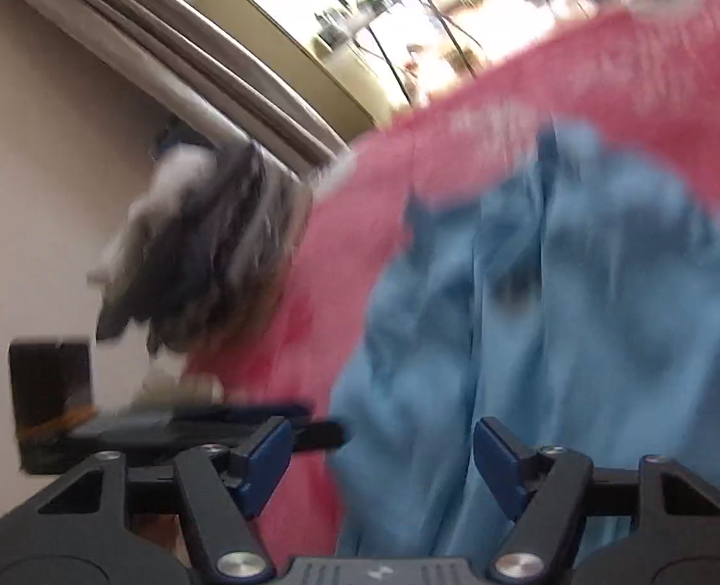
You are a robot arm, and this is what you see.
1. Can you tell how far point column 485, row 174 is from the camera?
roughly 438 mm
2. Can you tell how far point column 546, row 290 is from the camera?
roughly 299 mm
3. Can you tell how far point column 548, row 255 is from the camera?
roughly 316 mm
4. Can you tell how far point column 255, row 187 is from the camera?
roughly 640 mm
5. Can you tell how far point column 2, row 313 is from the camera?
roughly 1083 mm
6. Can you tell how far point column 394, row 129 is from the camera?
roughly 691 mm
